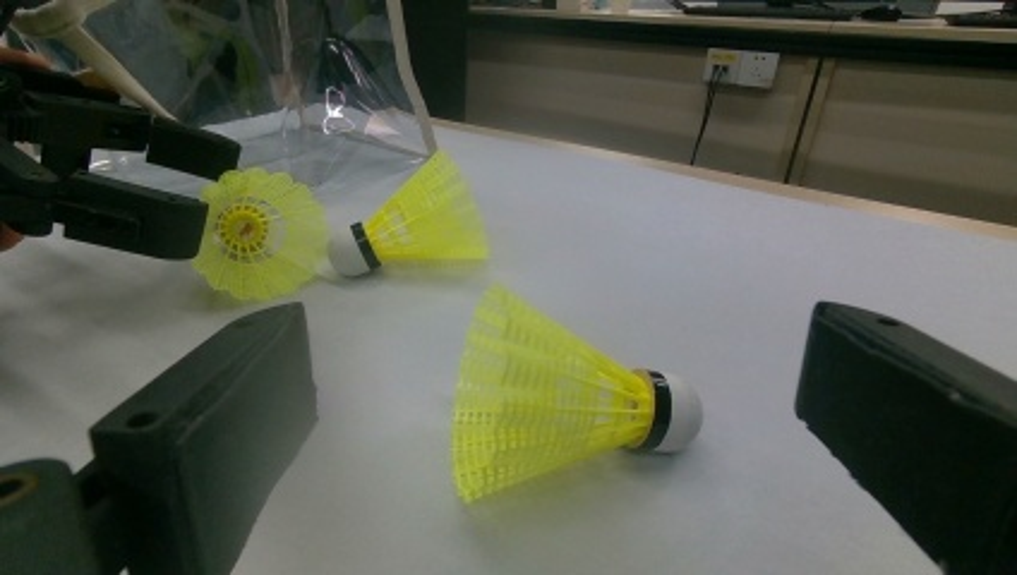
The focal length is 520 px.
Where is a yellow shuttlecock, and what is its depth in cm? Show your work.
Location: (260, 257)
Endpoints: (256, 297), (269, 176)
Apparent span = sqrt((269 - 256)^2 + (297 - 176)^2) = 122 px
Physical span: about 6.0 cm
Depth = focal length * physical span / apparent span = 520 * 6.0 / 122 = 25.6 cm
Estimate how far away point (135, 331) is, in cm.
23.5
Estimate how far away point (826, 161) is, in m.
1.34
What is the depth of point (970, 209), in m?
1.22
